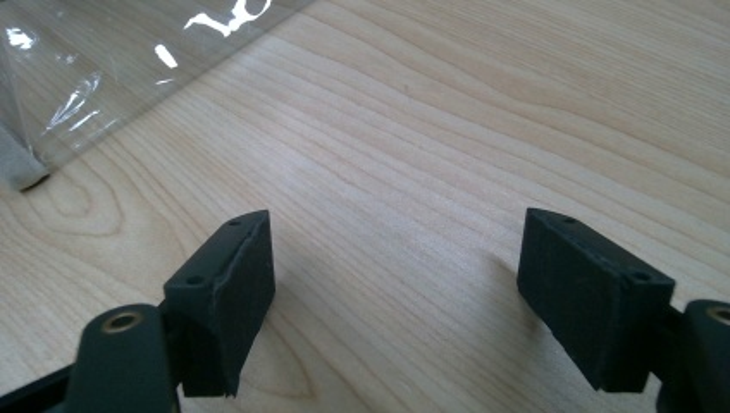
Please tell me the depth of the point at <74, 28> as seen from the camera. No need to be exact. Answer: Approximately 165 mm.
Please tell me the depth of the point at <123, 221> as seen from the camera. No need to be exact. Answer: Approximately 118 mm.
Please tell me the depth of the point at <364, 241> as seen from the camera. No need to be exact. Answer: Approximately 114 mm.
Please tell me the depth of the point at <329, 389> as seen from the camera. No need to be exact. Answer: Approximately 94 mm.
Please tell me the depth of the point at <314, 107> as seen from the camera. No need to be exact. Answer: Approximately 141 mm.
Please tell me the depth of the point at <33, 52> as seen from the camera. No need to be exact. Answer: Approximately 157 mm.
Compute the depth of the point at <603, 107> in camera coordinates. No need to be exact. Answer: Approximately 140 mm.
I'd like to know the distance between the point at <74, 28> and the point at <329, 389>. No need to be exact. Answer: Approximately 187 mm.
